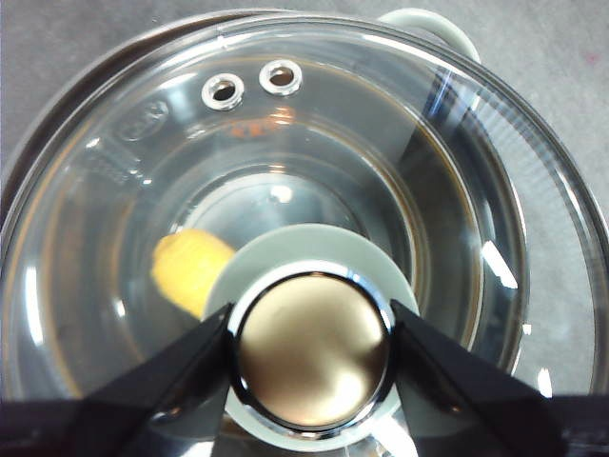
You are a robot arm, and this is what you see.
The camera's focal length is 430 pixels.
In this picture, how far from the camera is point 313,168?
0.276 metres
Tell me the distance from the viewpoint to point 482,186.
0.207 metres
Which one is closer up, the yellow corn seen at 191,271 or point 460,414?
Point 460,414
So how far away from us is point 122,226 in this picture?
0.219 metres
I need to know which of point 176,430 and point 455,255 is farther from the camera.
Point 455,255
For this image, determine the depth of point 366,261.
0.126 metres
